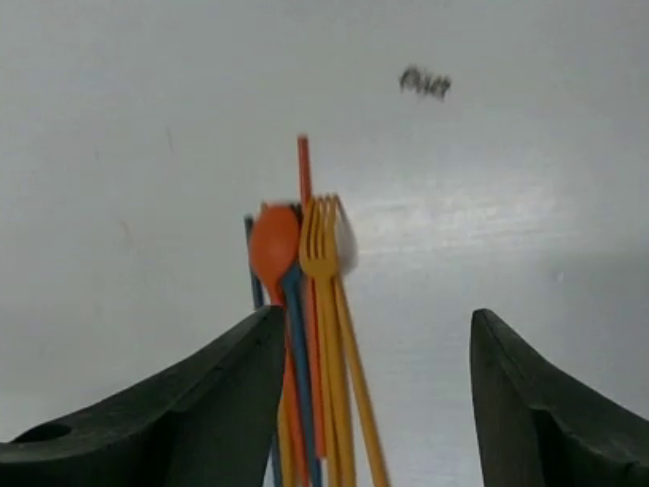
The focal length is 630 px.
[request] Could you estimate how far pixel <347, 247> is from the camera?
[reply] 36 centimetres.
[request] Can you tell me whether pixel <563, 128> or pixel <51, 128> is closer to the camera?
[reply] Pixel <563, 128>.
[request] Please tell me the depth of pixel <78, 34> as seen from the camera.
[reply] 45 centimetres.
